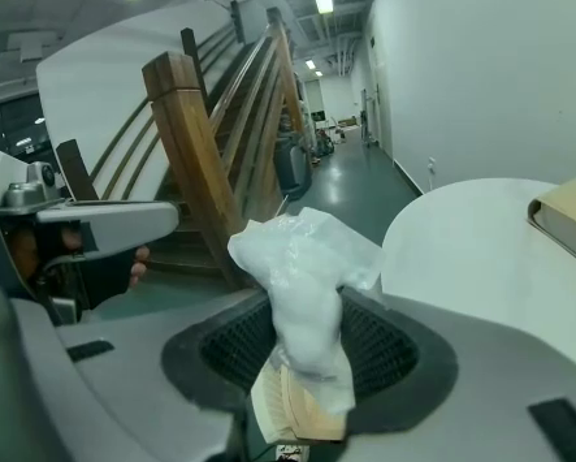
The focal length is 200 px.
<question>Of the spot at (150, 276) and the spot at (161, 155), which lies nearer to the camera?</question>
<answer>spot at (150, 276)</answer>
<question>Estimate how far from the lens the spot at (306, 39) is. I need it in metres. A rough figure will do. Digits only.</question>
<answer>2.6</answer>
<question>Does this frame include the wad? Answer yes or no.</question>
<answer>Yes.</answer>
